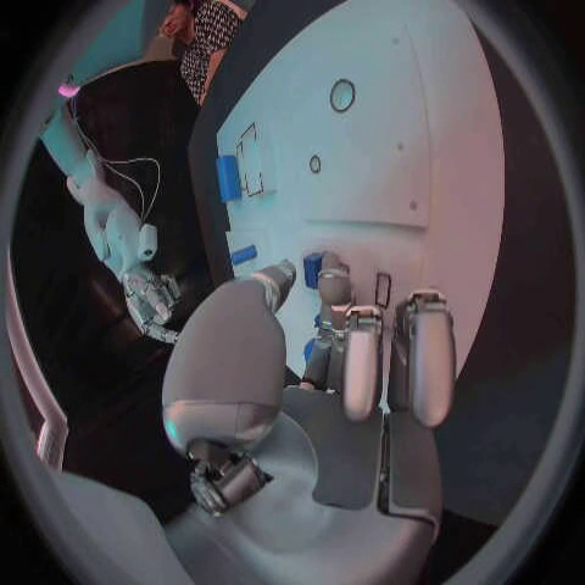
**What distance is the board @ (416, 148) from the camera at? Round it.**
7 cm

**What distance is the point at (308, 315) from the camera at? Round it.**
21 cm

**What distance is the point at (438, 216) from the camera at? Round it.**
8 cm

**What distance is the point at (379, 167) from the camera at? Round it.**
9 cm

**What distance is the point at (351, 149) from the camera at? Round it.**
10 cm

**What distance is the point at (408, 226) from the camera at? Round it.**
9 cm

